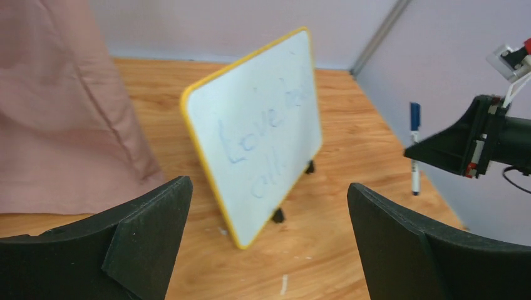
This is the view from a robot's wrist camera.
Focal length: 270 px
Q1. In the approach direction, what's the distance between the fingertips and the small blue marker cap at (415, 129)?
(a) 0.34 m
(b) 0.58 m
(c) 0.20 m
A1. c

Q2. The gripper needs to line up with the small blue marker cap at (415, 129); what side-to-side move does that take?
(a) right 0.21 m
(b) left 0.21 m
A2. a

